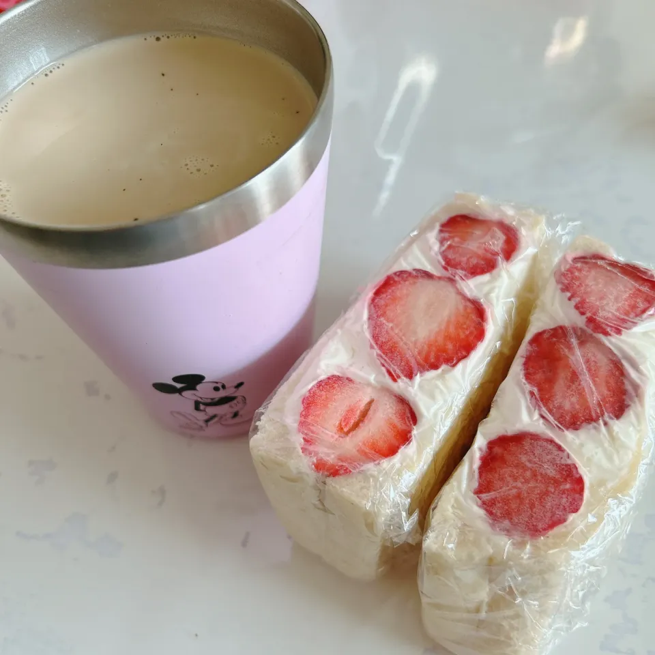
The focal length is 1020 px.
The red strawberry at (x=353, y=424) is roughly 3 cm across.
The red strawberry at (x=353, y=424) appears at a camera distance of 26 cm.
